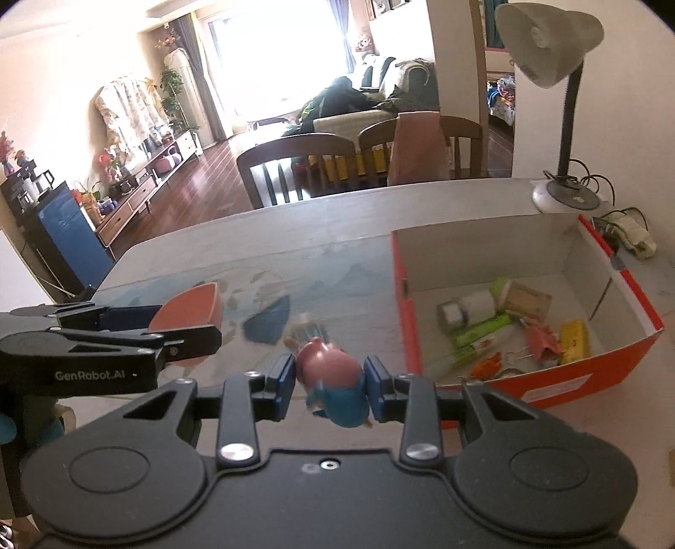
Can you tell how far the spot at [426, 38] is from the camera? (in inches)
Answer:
58.4 in, roughly.
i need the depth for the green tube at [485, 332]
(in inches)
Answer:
13.3 in, roughly.
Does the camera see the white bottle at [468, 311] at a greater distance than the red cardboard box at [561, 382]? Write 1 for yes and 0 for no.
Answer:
1
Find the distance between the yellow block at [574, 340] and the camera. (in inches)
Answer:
Depth: 10.8 in.
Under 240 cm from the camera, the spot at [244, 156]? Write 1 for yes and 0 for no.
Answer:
1
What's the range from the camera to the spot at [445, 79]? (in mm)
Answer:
I'd estimate 1593 mm.
